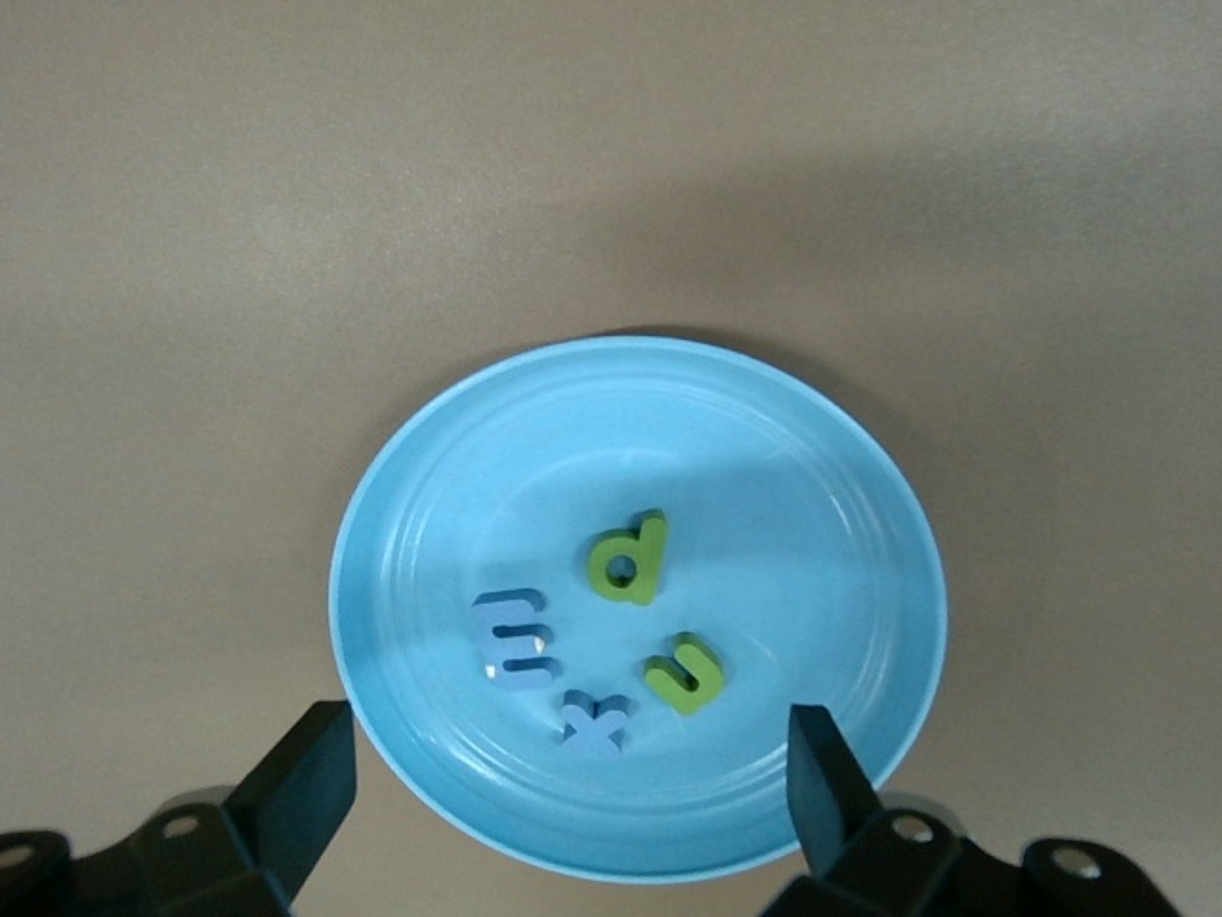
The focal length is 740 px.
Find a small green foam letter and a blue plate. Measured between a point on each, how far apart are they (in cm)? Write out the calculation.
Small green foam letter: at (625, 558), depth ~ 25.2 cm
Blue plate: at (799, 564), depth ~ 25.1 cm
Difference across the image ~ 5.9 cm
Depth difference = 25.2 - 25.1 = 0.1 cm
Distance = sqrt(difference across the image**2 + depth difference**2) = sqrt(5.9**2 + 0.1**2) = 5.9 cm
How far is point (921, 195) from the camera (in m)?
0.220
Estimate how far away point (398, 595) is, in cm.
25.5
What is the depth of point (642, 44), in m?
0.213
